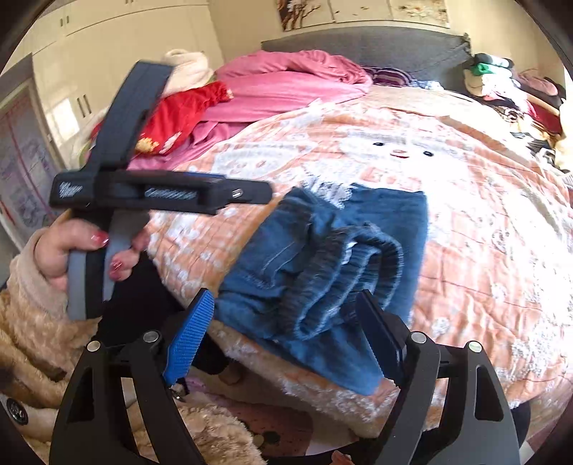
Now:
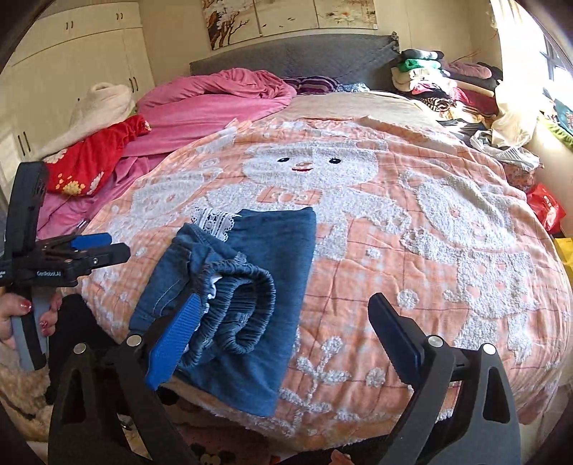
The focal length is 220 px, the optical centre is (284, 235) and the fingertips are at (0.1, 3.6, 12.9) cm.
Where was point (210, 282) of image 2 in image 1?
[347, 246]
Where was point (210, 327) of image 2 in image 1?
[338, 295]
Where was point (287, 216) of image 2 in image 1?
[403, 196]
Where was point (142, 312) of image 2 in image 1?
[244, 272]
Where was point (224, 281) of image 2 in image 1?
[357, 247]
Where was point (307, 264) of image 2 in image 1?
[423, 245]
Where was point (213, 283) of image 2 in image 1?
[349, 247]
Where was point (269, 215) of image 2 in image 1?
[386, 192]
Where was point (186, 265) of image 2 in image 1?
[307, 227]
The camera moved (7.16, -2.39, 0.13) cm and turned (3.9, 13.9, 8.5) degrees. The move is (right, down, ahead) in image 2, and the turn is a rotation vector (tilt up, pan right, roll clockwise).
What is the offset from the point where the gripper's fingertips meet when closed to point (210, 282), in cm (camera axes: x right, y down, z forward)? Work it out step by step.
Same point in image 1: (347, 246)
Lens distortion: too large to triangulate
Depth by eye ≈ 17.3 cm
Right of the camera ≈ -6.2 cm
Down from the camera ≈ 3.9 cm
Offset = (right, down, depth) - fingertips = (-6.2, 3.9, 17.3) - (0.1, 3.6, 12.9) = (-6.3, 0.3, 4.4) cm
Would the fingertips close on that exact spot? no
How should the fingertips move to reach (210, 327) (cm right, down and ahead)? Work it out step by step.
Same point in image 1: (338, 295)
Lens distortion: too large to triangulate
Depth by eye ≈ 16.4 cm
Right of the camera ≈ -6.1 cm
Down from the camera ≈ 7.7 cm
Offset = (right, down, depth) - fingertips = (-6.1, 7.7, 16.4) - (0.1, 3.6, 12.9) = (-6.2, 4.1, 3.5) cm
Would the fingertips close on that exact spot? no
